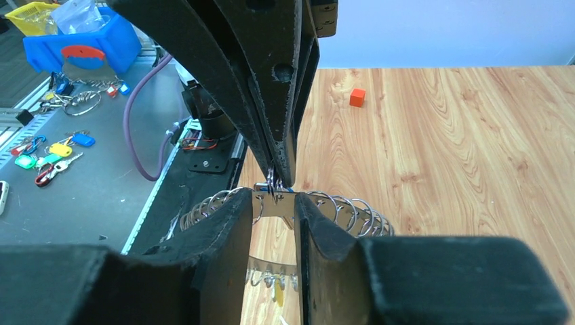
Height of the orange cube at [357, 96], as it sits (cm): 2
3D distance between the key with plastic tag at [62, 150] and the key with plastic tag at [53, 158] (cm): 2
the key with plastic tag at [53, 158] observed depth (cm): 56
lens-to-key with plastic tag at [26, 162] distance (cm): 56
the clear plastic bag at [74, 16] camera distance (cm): 71
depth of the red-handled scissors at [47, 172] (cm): 54
